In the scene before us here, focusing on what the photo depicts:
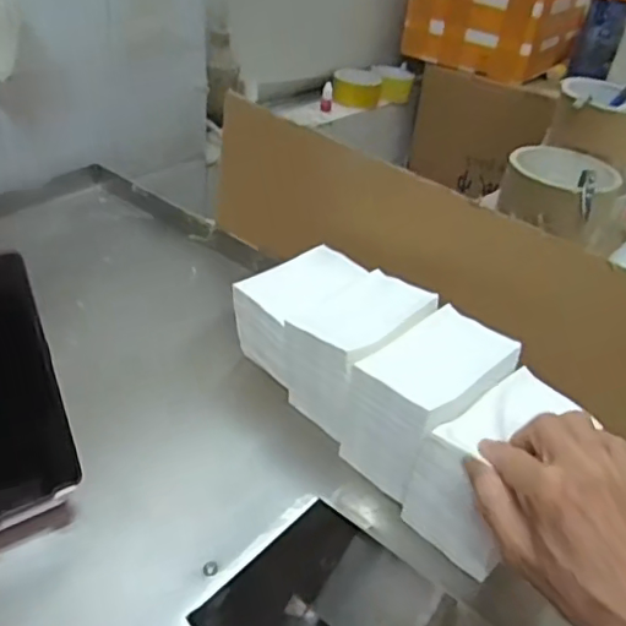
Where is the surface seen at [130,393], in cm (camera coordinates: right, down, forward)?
(-15.1, 6.7, 55.9)

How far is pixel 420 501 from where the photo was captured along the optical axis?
1.510 feet

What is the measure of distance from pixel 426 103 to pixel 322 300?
0.91 m

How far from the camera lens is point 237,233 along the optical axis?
0.69 m

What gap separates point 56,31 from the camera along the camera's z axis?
28.60 inches

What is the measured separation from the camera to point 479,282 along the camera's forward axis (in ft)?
1.76

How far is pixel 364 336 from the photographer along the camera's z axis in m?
0.50

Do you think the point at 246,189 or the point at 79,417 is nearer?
the point at 79,417

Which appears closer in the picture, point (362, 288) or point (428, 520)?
point (428, 520)

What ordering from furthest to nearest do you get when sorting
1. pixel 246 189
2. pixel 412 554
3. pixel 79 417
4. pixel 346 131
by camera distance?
1. pixel 346 131
2. pixel 246 189
3. pixel 79 417
4. pixel 412 554

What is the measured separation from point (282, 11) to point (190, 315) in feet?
4.07

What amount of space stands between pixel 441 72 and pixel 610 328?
908mm

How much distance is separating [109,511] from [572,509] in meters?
0.30

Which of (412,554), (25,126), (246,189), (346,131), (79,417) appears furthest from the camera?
(346,131)

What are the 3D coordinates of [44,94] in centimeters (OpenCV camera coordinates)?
(-29.6, -24.0, 73.8)

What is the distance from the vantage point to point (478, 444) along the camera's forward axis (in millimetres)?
434

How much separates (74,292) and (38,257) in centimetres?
7.7

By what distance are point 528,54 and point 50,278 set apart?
91.0cm

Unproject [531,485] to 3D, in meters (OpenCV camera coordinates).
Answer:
(0.112, 0.089, 0.354)

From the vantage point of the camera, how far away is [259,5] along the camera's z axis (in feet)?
5.36

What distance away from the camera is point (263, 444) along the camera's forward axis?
1.709ft

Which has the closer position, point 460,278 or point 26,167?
point 460,278

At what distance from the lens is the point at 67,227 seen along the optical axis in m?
0.76
